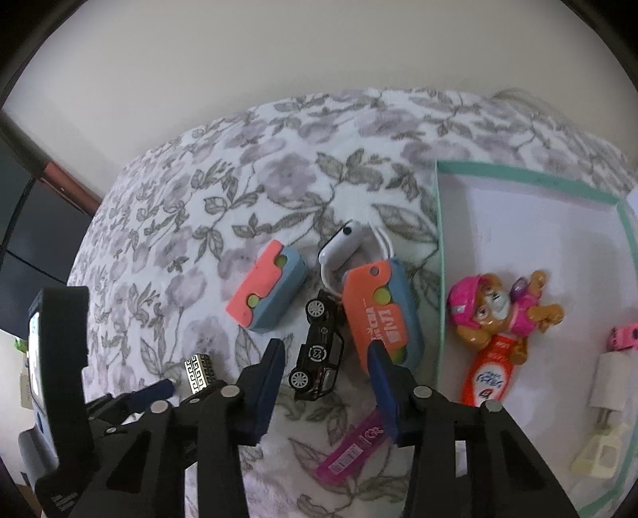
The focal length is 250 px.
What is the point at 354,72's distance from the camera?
0.895 ft

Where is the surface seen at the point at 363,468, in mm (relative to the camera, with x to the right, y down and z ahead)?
(27, 128, 130)

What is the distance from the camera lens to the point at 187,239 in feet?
0.856

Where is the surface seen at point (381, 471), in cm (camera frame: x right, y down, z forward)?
(3.9, 12.9, 12.6)

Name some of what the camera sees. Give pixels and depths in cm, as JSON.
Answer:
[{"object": "orange-and-white tube", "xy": [488, 377], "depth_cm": 11.1}, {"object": "pup figurine", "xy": [498, 307], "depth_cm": 11.0}, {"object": "white smartwatch", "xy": [342, 243], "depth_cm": 16.1}, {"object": "shallow tray", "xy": [518, 232], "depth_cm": 14.9}, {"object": "black toy car", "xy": [321, 351], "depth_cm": 14.3}, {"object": "orange-and-blue case", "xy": [379, 314], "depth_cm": 13.6}]

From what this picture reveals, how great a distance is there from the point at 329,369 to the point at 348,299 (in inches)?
1.75

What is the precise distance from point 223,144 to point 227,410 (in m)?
0.384

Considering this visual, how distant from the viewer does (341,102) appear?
10.89 inches

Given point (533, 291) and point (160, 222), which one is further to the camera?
point (160, 222)

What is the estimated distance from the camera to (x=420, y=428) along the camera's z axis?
63 mm

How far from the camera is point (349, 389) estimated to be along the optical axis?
0.155 metres

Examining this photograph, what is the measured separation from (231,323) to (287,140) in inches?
9.03

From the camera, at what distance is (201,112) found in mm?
392

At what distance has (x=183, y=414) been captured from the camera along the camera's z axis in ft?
0.219

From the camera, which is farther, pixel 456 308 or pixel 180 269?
pixel 180 269

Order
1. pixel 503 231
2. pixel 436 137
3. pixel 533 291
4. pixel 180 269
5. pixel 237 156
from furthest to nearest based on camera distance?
pixel 237 156, pixel 180 269, pixel 436 137, pixel 503 231, pixel 533 291

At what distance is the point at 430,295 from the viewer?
0.161 m

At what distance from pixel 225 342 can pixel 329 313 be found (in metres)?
0.103
